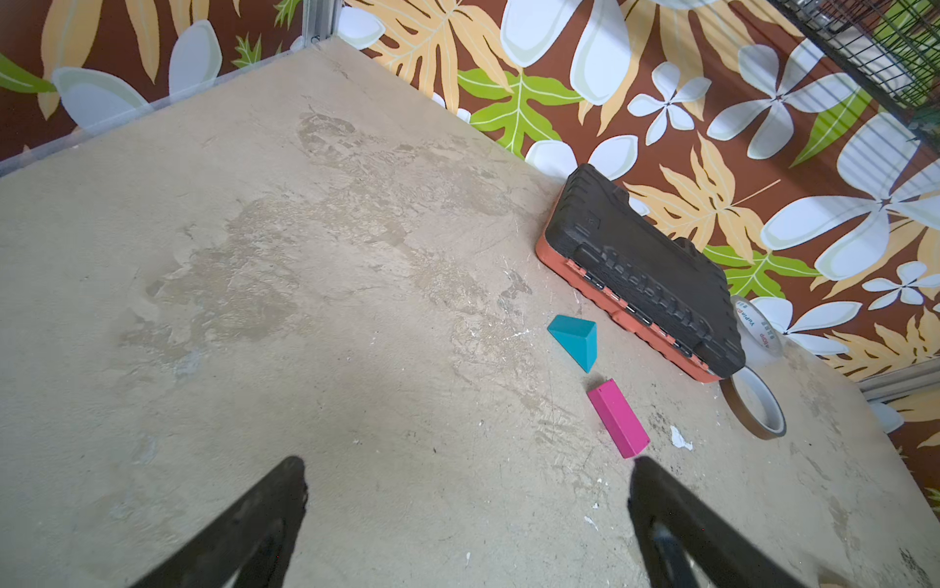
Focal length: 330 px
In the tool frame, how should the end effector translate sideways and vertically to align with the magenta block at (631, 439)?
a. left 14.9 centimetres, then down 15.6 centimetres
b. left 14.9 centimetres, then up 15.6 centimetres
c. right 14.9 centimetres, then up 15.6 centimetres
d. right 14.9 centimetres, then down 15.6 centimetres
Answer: d
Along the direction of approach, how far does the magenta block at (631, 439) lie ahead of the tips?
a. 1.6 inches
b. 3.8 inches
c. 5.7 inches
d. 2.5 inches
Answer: c
